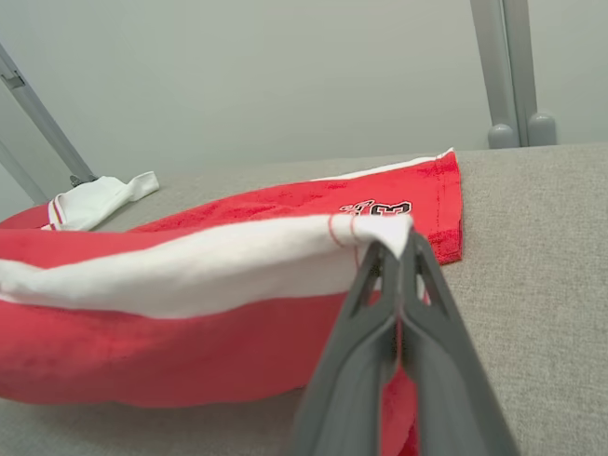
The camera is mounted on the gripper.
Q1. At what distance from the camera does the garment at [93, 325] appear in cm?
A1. 16.2

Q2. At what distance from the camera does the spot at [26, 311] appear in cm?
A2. 18.0

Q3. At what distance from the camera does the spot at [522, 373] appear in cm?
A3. 19.1

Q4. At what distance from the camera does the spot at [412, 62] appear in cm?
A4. 62.5

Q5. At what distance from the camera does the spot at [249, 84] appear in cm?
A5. 77.7

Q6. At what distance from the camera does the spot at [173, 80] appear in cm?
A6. 84.6

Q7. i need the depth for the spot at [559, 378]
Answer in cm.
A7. 18.2

